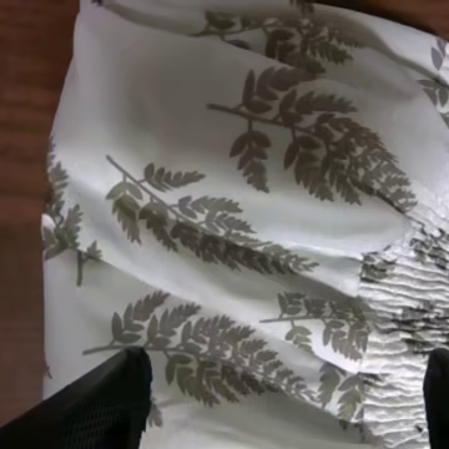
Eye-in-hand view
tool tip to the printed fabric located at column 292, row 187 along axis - 3.0 in
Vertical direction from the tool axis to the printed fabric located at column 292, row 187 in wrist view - Up
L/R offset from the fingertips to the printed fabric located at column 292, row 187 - Right 0.2 in
